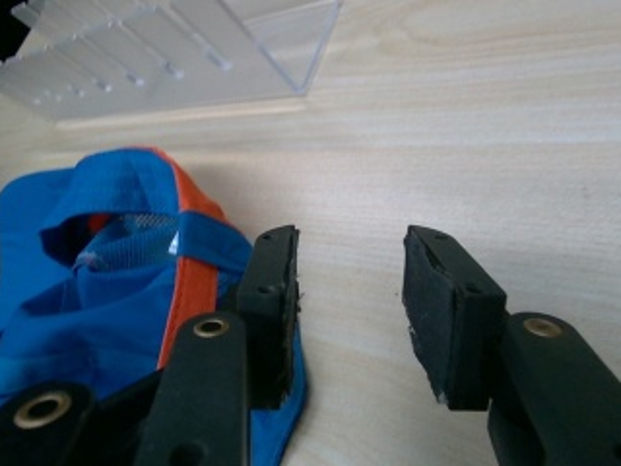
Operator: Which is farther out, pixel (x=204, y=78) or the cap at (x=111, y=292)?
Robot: pixel (x=204, y=78)
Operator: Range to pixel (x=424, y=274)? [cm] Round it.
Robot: roughly 9cm
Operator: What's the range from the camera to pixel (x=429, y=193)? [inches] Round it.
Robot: roughly 6in
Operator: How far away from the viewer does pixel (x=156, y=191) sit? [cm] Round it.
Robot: roughly 19cm
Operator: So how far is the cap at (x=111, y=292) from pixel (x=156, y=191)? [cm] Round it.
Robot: roughly 5cm
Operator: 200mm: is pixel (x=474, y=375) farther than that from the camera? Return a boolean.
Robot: false
